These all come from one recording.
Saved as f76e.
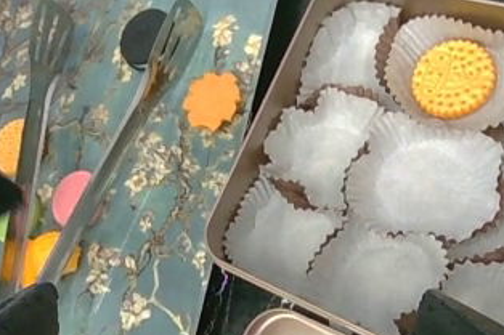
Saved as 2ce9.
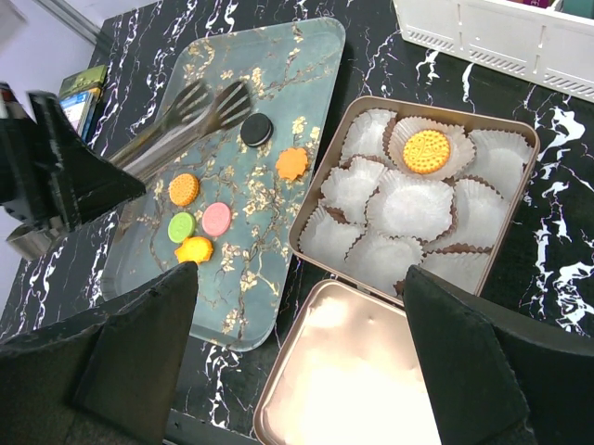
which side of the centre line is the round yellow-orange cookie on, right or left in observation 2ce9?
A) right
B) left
A
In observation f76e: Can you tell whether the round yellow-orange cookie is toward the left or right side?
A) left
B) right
B
